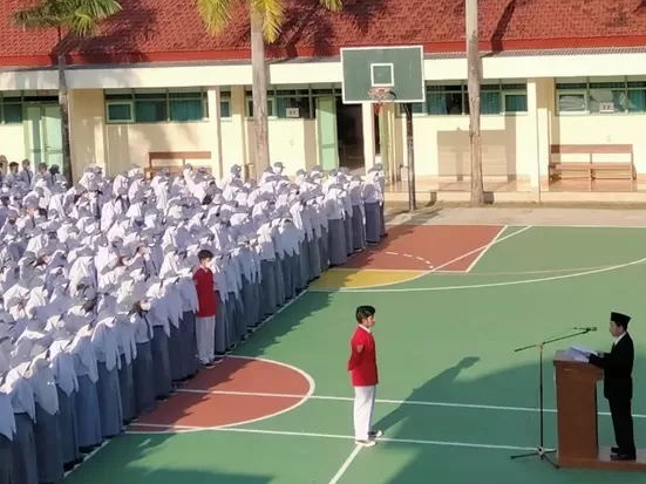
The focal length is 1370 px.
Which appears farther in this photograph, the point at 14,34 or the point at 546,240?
the point at 14,34

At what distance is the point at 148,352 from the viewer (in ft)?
53.8

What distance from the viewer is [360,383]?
14.8 metres

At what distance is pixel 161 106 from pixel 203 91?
4.58ft

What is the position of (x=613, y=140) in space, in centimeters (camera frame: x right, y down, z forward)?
(723, -254, 3438)

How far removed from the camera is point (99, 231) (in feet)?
72.7

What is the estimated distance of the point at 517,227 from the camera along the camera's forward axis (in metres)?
28.7

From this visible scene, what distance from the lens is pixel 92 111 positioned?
37947 millimetres

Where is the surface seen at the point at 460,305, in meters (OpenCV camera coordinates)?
(2.16, 1.00, 21.70)

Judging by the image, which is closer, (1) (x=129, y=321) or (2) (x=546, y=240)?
(1) (x=129, y=321)

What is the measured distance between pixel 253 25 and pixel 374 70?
2.98 m

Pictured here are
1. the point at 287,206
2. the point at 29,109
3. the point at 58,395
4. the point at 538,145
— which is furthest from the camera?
the point at 29,109

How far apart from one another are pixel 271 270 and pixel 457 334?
319 centimetres

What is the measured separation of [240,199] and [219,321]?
6.18 meters

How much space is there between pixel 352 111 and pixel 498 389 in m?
24.6

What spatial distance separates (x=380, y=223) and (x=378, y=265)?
242 centimetres

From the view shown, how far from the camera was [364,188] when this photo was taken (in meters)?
26.8

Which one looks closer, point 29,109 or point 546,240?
point 546,240

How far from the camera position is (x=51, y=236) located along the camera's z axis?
72.2 ft

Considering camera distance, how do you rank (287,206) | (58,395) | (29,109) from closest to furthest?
(58,395), (287,206), (29,109)

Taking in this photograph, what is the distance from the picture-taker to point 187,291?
1783 cm

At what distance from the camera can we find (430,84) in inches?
1403

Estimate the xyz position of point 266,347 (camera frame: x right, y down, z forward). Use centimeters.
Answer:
(-80, 150, 1947)
